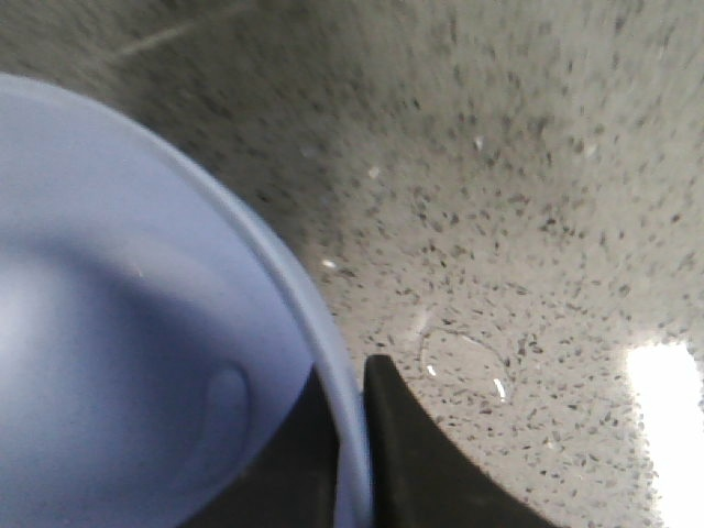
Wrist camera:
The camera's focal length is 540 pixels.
point 454,40 depth from viewpoint: 15.9 centimeters.
point 468,90 z-depth: 16.1 centimeters.
dist point 559,105 to point 551,275: 5.0 centimeters.
point 551,275 camera depth: 16.5 centimeters.
more distant: point 520,381 or point 87,509: Point 520,381.
